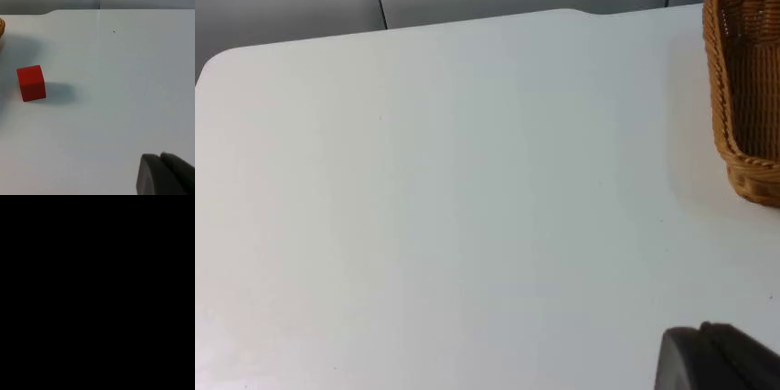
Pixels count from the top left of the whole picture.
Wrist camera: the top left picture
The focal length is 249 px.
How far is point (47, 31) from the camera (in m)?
0.669
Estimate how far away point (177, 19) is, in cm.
69.6
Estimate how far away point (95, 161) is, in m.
0.420
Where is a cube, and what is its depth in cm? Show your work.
Pixel: (31, 83)
Edge pixels: (28, 66), (35, 99)
Span in pixels = √((35 - 28)² + (99 - 66)²) = 34 px
Real span ≈ 6.8 cm
Depth = focal length · real span / span in pixels = 249 · 6.8 / 34 = 49.8 cm
